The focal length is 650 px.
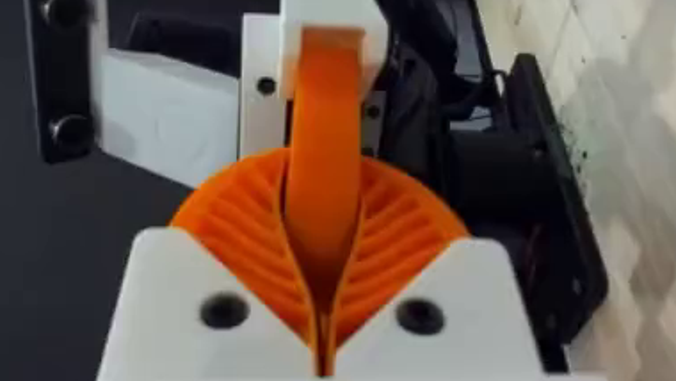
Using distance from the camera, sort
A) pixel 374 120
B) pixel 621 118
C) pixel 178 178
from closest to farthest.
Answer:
pixel 374 120, pixel 178 178, pixel 621 118

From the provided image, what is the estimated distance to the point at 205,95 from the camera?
0.968 ft

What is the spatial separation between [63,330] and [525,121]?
2214 millimetres

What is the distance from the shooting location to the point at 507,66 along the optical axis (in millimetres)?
545

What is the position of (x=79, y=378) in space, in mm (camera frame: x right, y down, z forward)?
(-870, 628, 2200)

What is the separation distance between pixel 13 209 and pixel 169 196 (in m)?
0.632

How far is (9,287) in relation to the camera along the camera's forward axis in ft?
7.823

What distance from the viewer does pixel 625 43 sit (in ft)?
1.173

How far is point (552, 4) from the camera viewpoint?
460 mm

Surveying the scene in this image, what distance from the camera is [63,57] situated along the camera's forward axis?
313 millimetres

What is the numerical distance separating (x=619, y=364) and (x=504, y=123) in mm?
219

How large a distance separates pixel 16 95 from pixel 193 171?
123.34 inches

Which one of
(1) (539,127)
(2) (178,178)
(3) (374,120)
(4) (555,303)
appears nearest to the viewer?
(3) (374,120)

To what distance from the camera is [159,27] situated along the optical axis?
343mm

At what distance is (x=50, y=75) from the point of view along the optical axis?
1.032 feet

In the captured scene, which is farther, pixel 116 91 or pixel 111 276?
pixel 111 276

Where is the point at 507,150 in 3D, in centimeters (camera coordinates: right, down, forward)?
(11.1, -2.7, 43.2)

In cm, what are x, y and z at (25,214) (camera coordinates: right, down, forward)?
(-127.5, 9.9, 260.9)

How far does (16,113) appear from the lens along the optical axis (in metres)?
2.960

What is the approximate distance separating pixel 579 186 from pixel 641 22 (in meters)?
0.108

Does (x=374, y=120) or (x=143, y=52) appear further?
(x=143, y=52)

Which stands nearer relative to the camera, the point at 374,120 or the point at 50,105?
the point at 374,120

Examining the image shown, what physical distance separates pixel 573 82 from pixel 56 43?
30.9 cm
